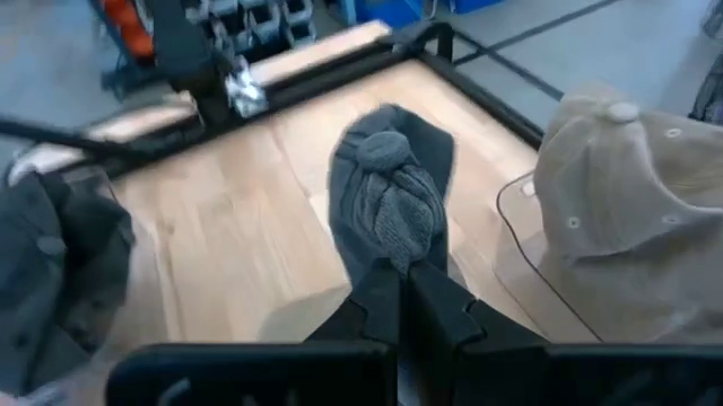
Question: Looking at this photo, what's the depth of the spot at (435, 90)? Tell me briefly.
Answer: From the viewpoint of this photo, the spot at (435, 90) is 24.6in away.

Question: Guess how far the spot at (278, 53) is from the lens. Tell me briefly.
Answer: The range from the camera to the spot at (278, 53) is 89.2in.

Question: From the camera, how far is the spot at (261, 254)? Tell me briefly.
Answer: The spot at (261, 254) sits 17.9in from the camera.

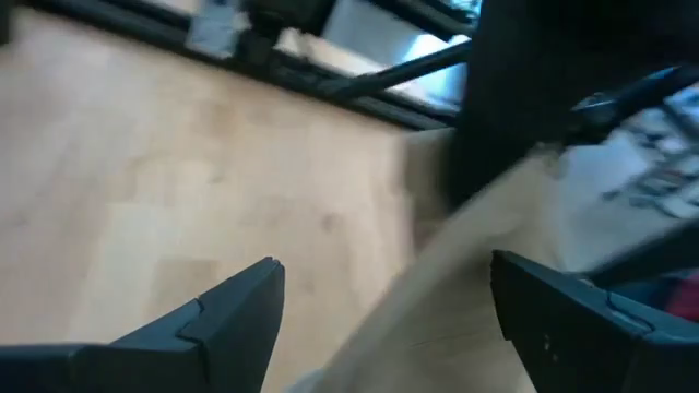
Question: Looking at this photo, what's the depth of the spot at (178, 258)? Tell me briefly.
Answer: From the viewpoint of this photo, the spot at (178, 258) is 12.2in away.

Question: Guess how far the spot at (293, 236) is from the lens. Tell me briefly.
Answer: The range from the camera to the spot at (293, 236) is 14.9in.

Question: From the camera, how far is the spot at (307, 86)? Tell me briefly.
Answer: The spot at (307, 86) sits 20.6in from the camera.

